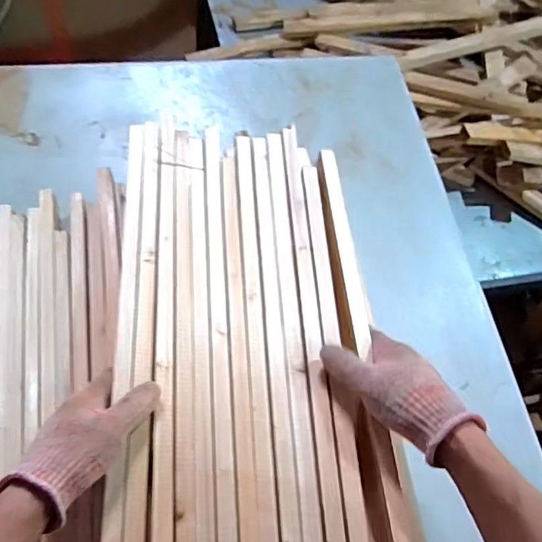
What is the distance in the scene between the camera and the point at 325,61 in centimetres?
92.5

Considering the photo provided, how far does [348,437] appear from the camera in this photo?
17.73 inches

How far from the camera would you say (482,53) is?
1.23 meters

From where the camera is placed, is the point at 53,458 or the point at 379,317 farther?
the point at 379,317

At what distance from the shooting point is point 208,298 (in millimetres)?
514

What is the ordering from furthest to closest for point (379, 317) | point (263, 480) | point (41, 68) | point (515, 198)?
1. point (515, 198)
2. point (41, 68)
3. point (379, 317)
4. point (263, 480)

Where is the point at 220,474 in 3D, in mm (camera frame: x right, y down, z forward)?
(-44, 182, 416)

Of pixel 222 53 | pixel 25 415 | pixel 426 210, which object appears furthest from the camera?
pixel 222 53

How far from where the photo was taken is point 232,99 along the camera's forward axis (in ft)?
2.77

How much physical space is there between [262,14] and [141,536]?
128.2cm

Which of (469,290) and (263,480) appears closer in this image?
(263,480)

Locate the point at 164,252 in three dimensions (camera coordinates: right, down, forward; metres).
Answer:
(-0.116, -0.017, 0.536)

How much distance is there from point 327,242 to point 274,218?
0.07 m

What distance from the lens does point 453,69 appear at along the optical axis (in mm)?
1206

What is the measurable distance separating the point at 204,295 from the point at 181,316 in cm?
3.5

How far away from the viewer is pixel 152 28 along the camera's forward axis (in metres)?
2.03

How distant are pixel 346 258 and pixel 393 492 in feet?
0.80

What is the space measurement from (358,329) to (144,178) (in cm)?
29.7

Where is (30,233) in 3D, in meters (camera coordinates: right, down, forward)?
(-0.304, -0.045, 0.616)

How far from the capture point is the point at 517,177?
1110 millimetres

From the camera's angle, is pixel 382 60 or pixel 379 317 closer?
pixel 379 317

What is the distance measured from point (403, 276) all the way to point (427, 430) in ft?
1.04

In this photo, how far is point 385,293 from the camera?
0.69 m
